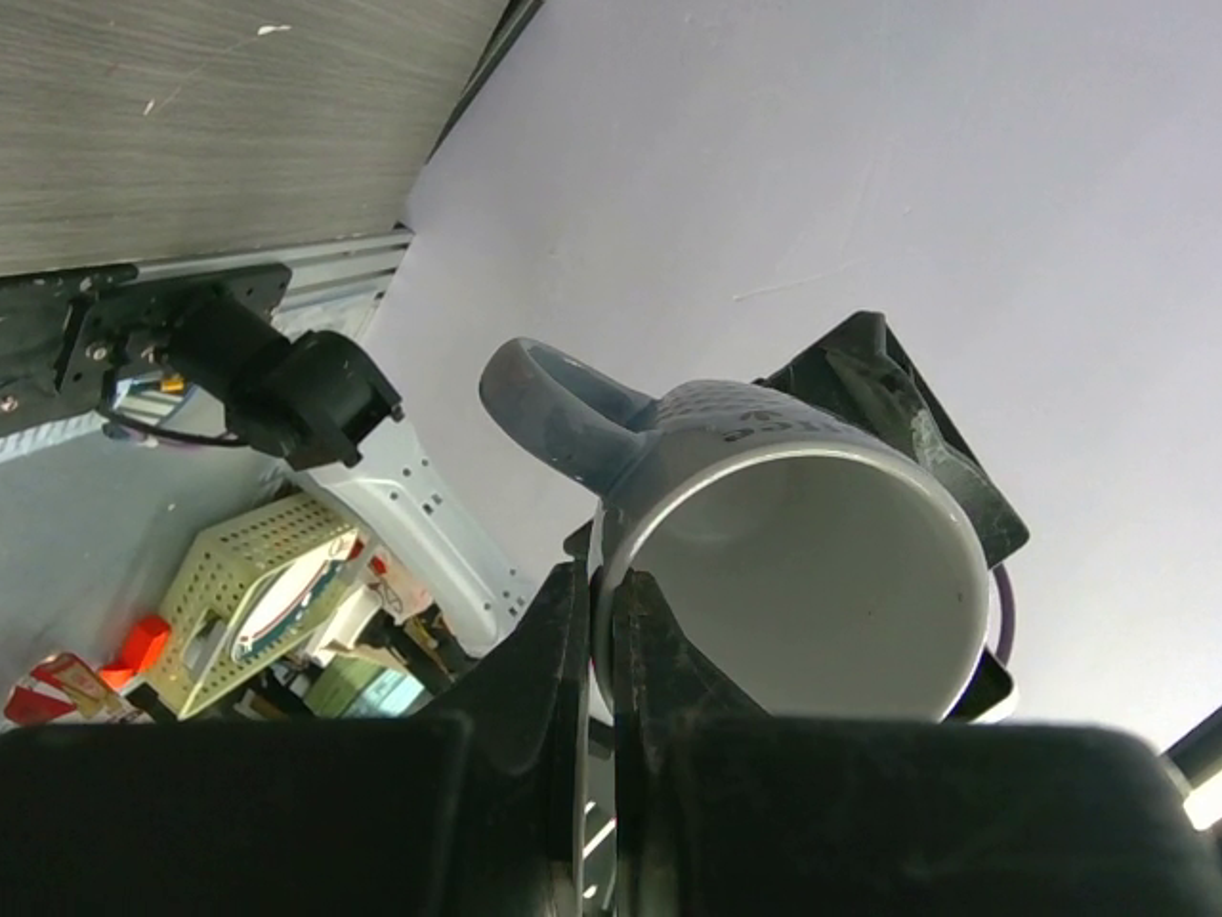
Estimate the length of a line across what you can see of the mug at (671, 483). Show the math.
True size ≈ 10.5 cm
Edge pixels: (485, 370), (972, 665)
Size in the image = √((972 - 485)² + (665 - 370)²) = 569 px
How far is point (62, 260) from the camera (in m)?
0.432
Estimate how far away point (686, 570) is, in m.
0.190
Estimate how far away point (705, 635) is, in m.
0.182
